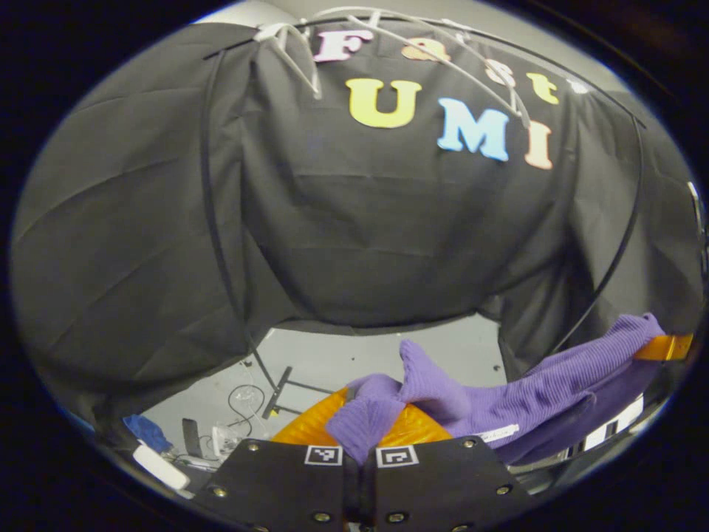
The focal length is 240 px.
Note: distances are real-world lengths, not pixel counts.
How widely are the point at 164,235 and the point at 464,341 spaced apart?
1.505 m

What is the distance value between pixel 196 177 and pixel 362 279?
0.902 meters

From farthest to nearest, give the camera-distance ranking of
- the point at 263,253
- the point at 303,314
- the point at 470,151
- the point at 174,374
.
the point at 303,314, the point at 263,253, the point at 470,151, the point at 174,374

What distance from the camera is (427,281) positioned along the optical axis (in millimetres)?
1143

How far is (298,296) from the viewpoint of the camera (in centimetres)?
117.3

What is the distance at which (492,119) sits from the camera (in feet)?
2.463

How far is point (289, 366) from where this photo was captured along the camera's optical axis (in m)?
0.941

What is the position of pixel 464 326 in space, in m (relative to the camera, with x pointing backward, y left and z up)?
(-1.256, -0.659, -0.411)

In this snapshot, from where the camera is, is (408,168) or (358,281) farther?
(358,281)

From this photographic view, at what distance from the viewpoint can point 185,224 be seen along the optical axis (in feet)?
2.311

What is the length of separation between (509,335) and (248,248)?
1511 millimetres

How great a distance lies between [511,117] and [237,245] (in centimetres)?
146.9

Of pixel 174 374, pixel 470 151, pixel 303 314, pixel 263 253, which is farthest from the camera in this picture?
pixel 303 314

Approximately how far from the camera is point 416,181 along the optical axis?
3.042 ft

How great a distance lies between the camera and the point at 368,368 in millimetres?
975

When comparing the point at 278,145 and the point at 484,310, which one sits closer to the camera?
the point at 278,145

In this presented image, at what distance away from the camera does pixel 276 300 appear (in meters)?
1.146

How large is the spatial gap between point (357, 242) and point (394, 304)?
1.378 feet

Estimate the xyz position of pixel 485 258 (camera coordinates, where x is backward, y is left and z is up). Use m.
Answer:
(-1.098, -0.685, 0.044)

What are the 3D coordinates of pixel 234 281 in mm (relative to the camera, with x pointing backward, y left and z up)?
(-927, 520, -73)

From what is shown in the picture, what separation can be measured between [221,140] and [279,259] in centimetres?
69.1

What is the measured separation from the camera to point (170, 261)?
2.197 feet

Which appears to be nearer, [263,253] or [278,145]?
[278,145]
